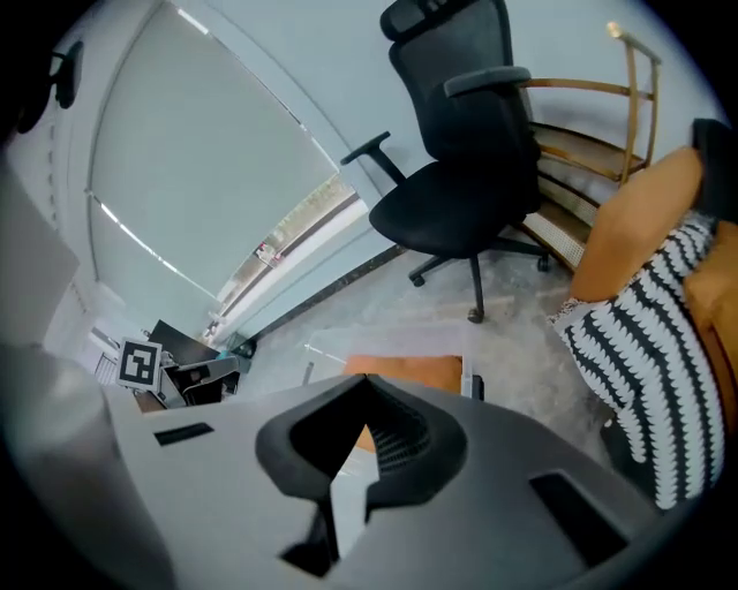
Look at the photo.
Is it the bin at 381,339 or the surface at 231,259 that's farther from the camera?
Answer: surface at 231,259
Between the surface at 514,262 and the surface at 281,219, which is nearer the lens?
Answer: surface at 514,262
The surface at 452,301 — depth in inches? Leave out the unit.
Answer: 29.1
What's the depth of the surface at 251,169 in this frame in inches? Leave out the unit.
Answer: 30.4
